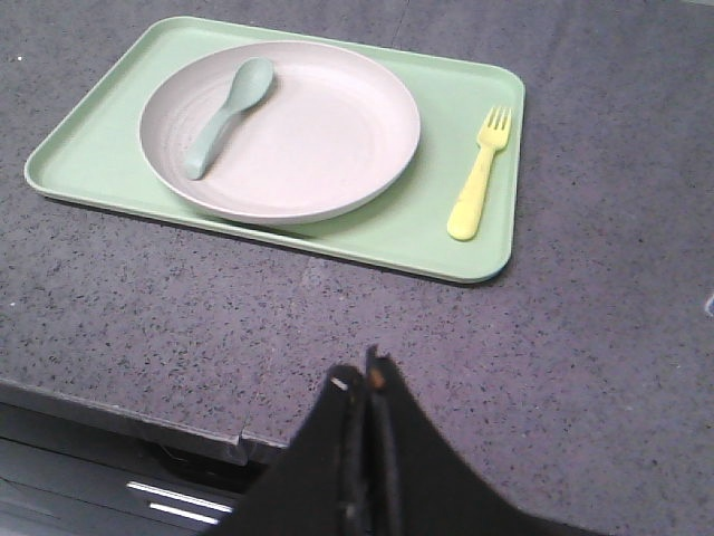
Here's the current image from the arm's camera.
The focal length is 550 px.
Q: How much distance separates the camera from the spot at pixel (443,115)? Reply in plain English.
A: The camera is 50.1 centimetres from the spot at pixel (443,115).
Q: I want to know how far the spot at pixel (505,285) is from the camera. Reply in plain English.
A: Approximately 38.7 centimetres.
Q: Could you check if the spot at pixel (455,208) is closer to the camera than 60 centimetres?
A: Yes
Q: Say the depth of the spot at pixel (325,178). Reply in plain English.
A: About 44.2 centimetres from the camera.
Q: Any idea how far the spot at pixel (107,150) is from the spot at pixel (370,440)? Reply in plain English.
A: Just about 43.4 centimetres.
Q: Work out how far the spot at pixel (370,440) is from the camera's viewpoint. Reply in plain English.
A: Around 9.5 centimetres.
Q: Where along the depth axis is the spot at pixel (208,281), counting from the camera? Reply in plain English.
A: 38.1 centimetres.
